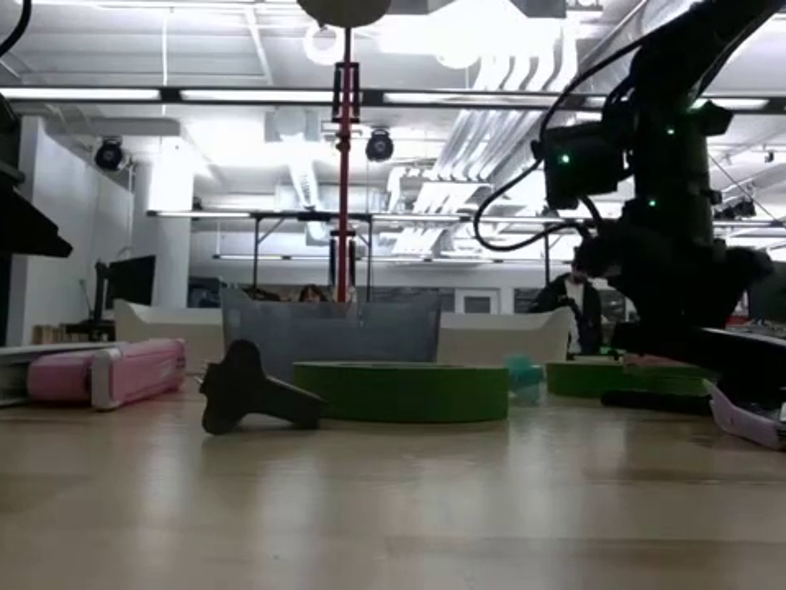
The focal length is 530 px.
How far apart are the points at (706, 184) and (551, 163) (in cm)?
12.4
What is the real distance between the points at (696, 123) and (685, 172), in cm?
4.6
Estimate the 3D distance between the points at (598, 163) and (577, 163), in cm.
1.7
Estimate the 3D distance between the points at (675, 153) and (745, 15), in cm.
12.5
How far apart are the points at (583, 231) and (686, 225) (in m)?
0.083
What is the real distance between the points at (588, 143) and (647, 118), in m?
0.070
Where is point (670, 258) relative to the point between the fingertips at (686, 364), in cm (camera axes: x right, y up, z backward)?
-4.0, 8.5, 4.3
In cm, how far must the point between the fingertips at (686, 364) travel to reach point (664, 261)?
10.7
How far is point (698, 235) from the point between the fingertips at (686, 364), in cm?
10.7
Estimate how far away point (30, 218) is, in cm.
37.6
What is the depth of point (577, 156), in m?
0.478
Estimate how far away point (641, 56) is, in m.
0.460
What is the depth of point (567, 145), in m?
0.487
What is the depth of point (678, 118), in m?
0.447
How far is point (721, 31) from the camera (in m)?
0.442
